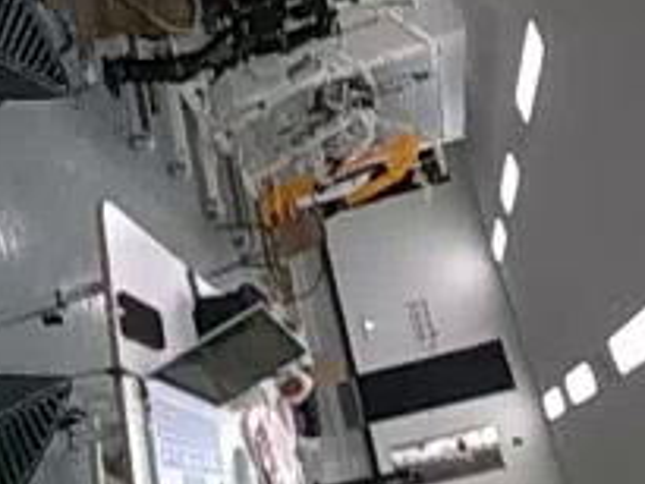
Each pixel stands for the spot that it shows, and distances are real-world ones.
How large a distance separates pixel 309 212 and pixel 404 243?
160.01 inches

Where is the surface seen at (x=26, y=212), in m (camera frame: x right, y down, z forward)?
(-1.042, -0.106, 2.362)

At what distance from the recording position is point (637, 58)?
12.619 feet

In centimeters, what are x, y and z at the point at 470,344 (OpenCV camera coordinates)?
(186.2, 129.5, 874.8)

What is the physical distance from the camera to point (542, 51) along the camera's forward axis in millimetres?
5392

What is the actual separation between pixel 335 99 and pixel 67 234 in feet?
7.33

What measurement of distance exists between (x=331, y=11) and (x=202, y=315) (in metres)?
2.25

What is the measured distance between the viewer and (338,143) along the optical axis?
18.173 feet

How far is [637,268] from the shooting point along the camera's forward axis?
4.73 m

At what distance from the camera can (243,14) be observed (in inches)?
125.70

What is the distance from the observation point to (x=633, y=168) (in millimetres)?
4303

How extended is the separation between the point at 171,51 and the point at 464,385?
6.21m

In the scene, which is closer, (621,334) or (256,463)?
(256,463)

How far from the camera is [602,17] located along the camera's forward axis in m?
4.13

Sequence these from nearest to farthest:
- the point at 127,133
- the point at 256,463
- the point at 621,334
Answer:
the point at 256,463 < the point at 127,133 < the point at 621,334

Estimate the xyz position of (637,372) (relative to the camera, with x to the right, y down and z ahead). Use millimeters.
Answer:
(2402, 1000, 5306)

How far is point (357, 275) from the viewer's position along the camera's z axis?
887.6 cm

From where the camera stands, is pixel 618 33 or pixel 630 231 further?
pixel 630 231

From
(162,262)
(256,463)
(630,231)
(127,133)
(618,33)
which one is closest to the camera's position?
(162,262)

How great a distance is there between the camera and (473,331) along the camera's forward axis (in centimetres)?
873.7

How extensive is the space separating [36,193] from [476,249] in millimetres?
6967

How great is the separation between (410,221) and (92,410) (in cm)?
681.5
